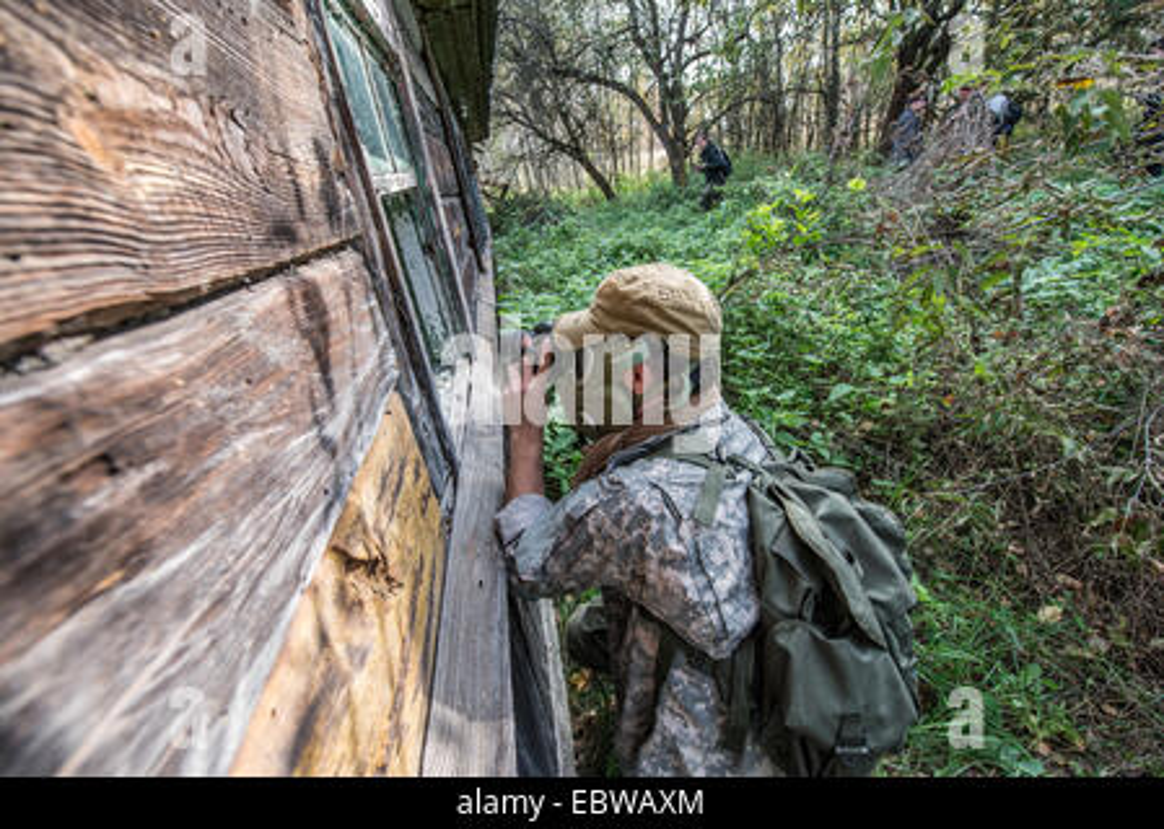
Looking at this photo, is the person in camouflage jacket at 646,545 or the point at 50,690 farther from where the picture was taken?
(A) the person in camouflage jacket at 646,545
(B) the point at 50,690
A

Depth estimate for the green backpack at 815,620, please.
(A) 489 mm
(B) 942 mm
B

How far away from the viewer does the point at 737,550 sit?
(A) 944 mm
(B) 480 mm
A

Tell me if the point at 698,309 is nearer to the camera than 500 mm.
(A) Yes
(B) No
B

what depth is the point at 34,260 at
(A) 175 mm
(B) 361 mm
B

